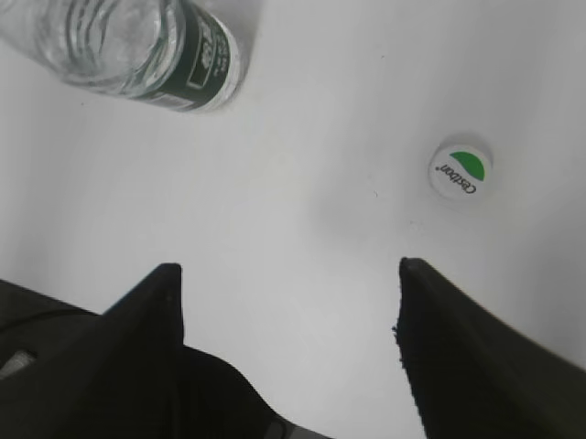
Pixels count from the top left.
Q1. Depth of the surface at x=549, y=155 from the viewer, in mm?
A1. The surface at x=549, y=155 appears at a camera distance of 236 mm.

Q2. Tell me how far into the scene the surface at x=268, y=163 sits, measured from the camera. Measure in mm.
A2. Measured from the camera, the surface at x=268, y=163 is 272 mm away.

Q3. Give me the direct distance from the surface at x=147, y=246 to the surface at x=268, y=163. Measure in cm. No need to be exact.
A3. The actual distance between the surface at x=147, y=246 and the surface at x=268, y=163 is close to 10 cm.

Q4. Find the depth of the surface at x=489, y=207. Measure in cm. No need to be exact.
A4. From the lens, the surface at x=489, y=207 is about 25 cm away.

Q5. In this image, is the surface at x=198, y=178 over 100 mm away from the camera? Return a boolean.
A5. True

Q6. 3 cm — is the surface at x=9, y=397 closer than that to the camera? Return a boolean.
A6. False

